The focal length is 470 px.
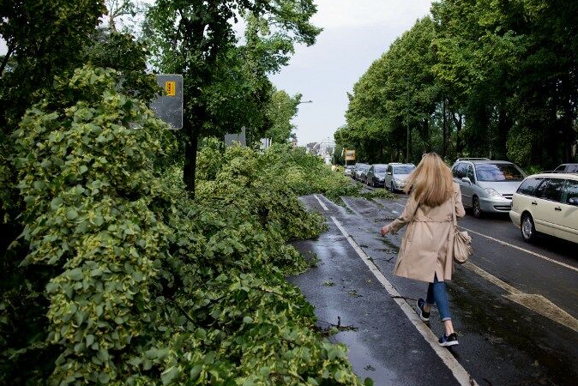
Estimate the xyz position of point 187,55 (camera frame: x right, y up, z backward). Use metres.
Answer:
(-1.97, 2.68, -9.16)

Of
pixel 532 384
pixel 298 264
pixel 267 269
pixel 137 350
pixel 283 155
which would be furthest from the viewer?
pixel 283 155

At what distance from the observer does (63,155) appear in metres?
3.16

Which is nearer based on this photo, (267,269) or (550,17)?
(267,269)

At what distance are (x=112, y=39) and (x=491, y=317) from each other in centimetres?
537

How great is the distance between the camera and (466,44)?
27996 millimetres

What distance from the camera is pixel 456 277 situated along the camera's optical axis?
751 centimetres

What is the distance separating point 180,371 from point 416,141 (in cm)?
6335

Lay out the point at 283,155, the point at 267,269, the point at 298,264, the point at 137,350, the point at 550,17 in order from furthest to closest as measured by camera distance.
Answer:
the point at 283,155, the point at 550,17, the point at 298,264, the point at 267,269, the point at 137,350

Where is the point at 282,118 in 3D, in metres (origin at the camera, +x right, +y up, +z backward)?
(-0.91, 10.70, -67.76)

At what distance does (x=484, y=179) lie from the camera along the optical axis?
15.6 meters

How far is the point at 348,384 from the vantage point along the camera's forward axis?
2812mm

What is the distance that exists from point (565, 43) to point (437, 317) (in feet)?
52.3

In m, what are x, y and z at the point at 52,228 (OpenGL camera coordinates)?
(-1.46, -0.22, -2.97)

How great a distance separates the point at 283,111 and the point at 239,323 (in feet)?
219

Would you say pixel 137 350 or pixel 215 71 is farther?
pixel 215 71

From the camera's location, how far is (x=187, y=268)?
436 centimetres

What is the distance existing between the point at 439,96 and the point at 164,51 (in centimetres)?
3870

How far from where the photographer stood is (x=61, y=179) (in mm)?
3067

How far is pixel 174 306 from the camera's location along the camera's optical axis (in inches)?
154

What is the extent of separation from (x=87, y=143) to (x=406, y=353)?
11.4 ft

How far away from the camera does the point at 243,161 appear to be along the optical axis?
14.6m

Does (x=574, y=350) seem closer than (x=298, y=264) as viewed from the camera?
Yes
